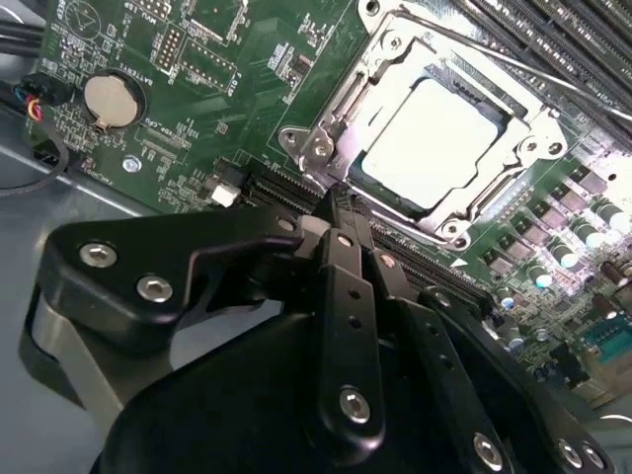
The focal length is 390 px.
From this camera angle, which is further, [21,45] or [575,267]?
[575,267]

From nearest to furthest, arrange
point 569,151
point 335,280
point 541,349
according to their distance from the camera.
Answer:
point 335,280, point 569,151, point 541,349

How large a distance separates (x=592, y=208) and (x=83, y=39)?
0.725ft

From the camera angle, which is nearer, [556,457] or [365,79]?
[556,457]

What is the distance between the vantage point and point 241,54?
14.4 cm

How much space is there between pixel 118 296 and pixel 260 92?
0.109 meters

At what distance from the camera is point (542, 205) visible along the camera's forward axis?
0.566ft

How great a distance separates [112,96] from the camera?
0.483 feet

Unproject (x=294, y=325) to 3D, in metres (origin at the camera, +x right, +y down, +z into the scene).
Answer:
(-0.004, 0.019, 0.083)

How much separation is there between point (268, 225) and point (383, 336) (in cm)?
4.2

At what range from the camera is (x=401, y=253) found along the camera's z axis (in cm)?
18.9

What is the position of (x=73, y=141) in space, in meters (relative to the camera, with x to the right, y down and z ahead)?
(-0.101, -0.039, 0.163)

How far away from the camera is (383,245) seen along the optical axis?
18.6 cm

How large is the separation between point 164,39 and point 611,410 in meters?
0.271

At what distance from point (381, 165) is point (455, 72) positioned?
43 millimetres

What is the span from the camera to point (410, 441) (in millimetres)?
69

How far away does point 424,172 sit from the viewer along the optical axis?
0.523ft

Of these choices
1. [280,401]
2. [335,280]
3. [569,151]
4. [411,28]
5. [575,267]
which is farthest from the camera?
[575,267]

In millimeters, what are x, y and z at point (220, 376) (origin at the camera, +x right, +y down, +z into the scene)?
(-15, 24, 65)

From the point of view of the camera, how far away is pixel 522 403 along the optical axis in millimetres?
88

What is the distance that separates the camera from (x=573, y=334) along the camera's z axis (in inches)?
8.59

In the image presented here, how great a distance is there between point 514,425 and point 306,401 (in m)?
0.054

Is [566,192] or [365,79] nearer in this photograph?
[365,79]
